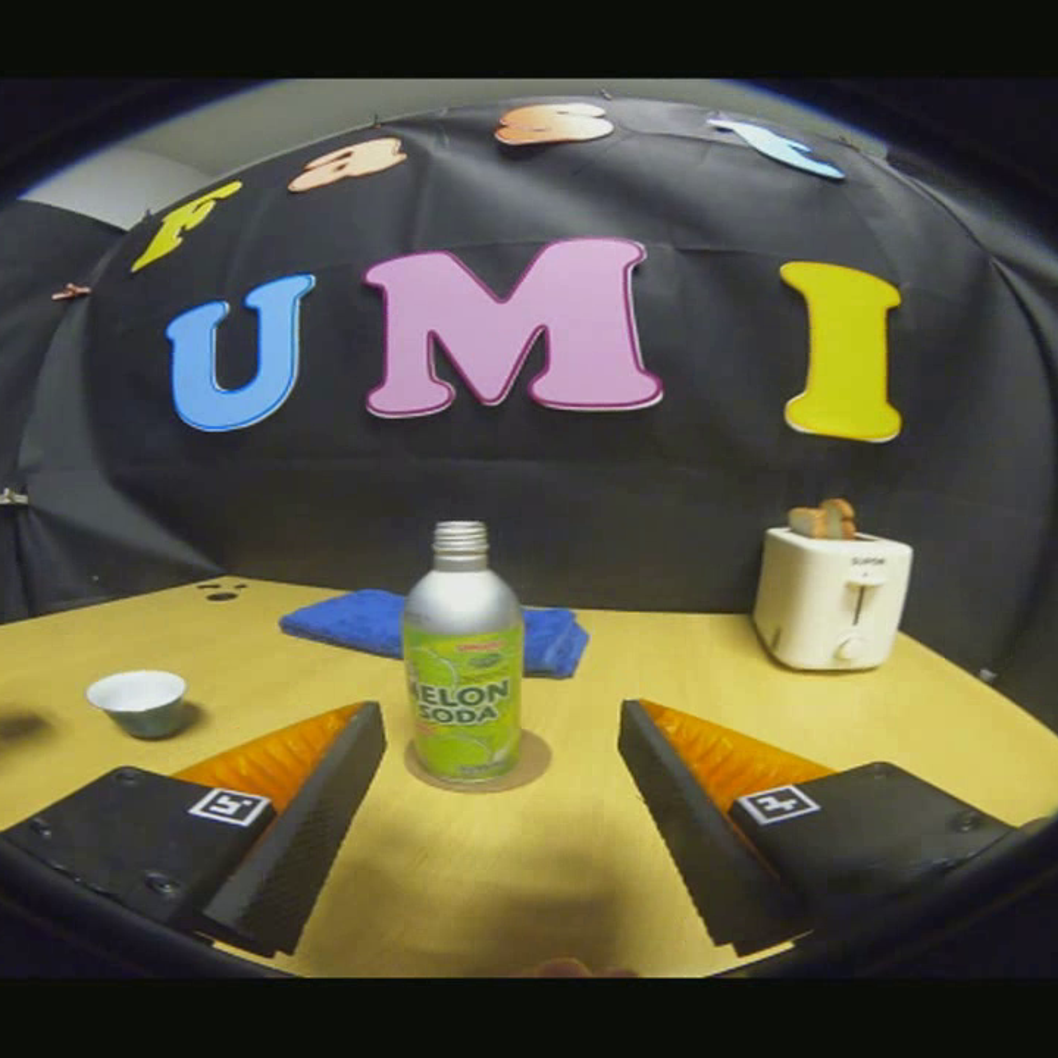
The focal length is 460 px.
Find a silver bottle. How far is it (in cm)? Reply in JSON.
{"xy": [463, 670], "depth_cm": 25.5}
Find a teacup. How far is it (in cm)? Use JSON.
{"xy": [135, 698], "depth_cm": 29.4}
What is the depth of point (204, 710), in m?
0.346
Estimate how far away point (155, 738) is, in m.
0.273
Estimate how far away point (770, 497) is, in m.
0.521
